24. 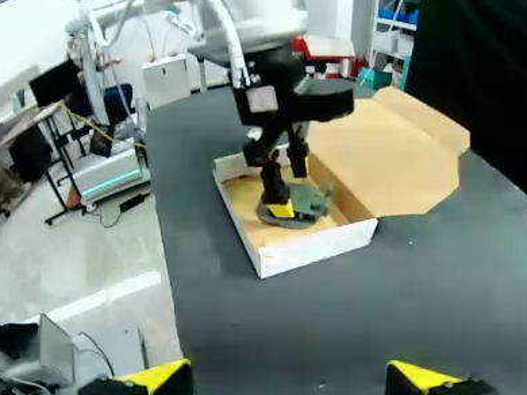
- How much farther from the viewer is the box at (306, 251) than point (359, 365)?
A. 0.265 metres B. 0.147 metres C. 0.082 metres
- C
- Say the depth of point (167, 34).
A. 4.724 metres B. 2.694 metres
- B
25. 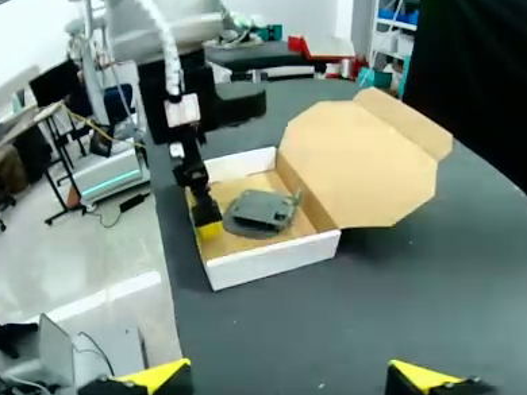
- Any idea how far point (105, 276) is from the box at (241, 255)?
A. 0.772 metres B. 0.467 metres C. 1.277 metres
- C
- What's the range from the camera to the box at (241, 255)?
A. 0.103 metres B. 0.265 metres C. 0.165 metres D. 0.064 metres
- B
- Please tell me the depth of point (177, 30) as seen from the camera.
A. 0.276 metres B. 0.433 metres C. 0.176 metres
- C
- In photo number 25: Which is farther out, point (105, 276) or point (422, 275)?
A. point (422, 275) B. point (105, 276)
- B
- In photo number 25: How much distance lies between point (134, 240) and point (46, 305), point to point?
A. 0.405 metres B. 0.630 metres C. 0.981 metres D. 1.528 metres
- B
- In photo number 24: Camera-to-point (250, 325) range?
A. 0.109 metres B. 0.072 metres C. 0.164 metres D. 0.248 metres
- D
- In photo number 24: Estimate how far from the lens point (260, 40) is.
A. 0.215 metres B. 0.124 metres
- A
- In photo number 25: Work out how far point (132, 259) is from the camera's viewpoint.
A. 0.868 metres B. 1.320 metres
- B
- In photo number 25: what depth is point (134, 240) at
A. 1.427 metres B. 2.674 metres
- A
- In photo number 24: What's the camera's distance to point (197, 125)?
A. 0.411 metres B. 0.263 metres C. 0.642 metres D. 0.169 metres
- C
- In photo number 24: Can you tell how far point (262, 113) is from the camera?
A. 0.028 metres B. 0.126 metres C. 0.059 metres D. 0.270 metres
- D
